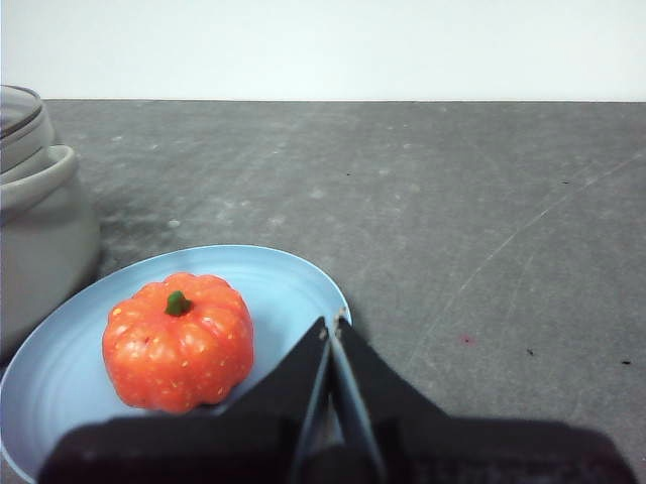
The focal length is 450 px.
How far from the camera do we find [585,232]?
38.5 centimetres

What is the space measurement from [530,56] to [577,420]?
1.939ft

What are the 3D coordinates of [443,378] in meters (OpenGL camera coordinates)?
(0.066, -0.081, -0.268)

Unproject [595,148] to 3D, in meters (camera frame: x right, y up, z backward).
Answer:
(0.304, 0.106, -0.528)

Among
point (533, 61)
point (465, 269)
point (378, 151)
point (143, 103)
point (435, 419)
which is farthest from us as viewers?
point (143, 103)

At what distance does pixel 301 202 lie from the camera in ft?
1.529

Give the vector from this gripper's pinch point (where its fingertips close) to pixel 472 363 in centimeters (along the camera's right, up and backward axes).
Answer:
(8.6, -4.9, -14.2)

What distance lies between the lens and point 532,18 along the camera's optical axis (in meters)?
0.646

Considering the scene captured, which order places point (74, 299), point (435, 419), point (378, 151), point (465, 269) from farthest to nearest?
point (378, 151), point (465, 269), point (74, 299), point (435, 419)

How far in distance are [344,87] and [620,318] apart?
1.906 feet

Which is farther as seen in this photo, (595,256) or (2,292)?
(595,256)

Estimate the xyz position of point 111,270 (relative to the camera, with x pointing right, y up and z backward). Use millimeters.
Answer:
(-184, -25, -382)

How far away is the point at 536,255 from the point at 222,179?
341 mm

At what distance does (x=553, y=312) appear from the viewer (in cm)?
30.8

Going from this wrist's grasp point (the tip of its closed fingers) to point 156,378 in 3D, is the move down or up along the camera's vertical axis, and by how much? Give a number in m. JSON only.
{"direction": "down", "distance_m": 0.042}

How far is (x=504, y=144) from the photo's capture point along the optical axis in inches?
21.96

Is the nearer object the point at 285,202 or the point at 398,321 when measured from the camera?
the point at 398,321

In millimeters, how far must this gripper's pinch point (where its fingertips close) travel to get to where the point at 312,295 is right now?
188

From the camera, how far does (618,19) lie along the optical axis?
0.622 metres

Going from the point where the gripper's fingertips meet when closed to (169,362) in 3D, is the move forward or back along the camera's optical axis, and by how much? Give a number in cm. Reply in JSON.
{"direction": "forward", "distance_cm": 9.0}

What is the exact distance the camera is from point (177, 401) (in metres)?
0.229

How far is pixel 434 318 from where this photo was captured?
31.1 cm

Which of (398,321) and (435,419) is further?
(398,321)

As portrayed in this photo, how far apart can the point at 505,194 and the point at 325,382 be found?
39.3 centimetres

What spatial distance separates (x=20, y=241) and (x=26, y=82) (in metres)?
0.816

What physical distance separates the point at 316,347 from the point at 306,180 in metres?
0.413

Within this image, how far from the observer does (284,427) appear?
0.204 feet
